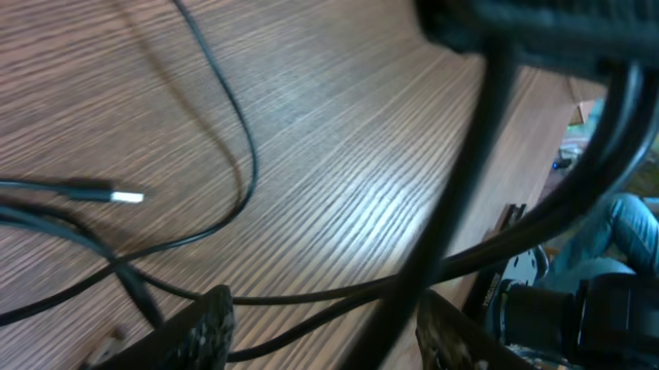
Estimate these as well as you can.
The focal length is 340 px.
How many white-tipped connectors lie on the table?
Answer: There is one white-tipped connector on the table.
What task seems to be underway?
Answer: The gripper seems to be handling or sorting black cables on a table.
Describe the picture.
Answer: A close-up wrist-camera view shows black cables across a brown wood-grain surface, with dark gripper fingers at the bottom edge and a blurry background at the right.
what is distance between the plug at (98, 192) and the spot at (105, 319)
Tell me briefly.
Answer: Approximately 6.0 centimeters.
